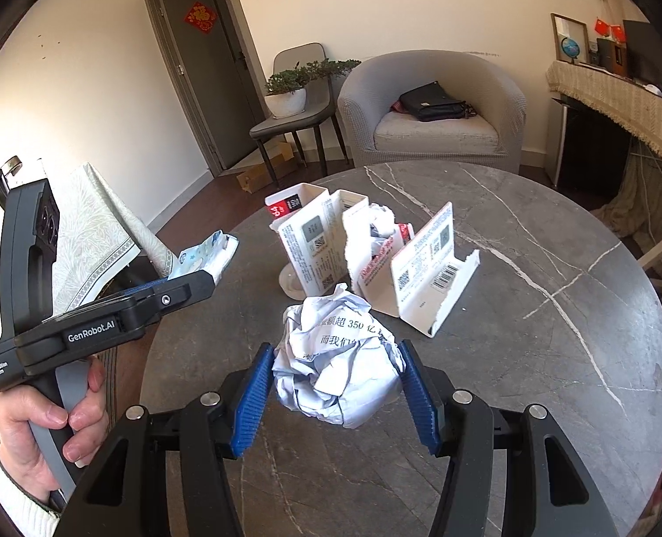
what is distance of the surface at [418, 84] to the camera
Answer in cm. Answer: 107.7 cm.
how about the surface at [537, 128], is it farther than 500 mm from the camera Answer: Yes.
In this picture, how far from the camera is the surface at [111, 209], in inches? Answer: 19.3 in.
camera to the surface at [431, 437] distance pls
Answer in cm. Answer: 6.3 cm.
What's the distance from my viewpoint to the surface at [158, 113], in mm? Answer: 1543 mm.
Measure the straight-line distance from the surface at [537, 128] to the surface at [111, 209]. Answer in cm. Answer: 191.2 cm.
